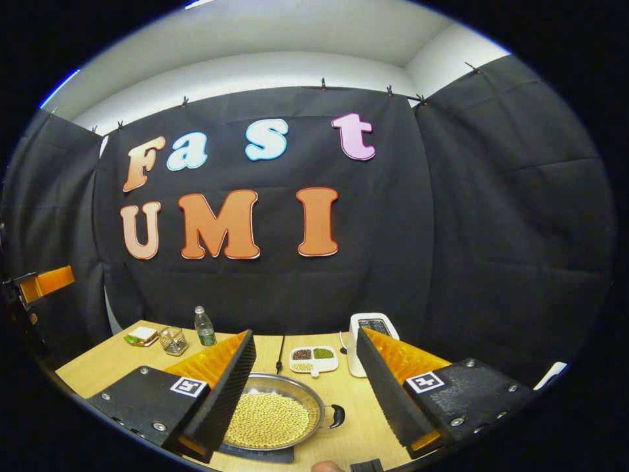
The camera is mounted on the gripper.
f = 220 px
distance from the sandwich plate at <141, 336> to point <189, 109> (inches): 46.6
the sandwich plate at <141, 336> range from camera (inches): 19.2
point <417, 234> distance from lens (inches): 32.5
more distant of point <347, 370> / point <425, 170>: point <425, 170>
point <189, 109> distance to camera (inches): 28.8
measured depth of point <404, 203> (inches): 32.3
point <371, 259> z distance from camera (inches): 32.0
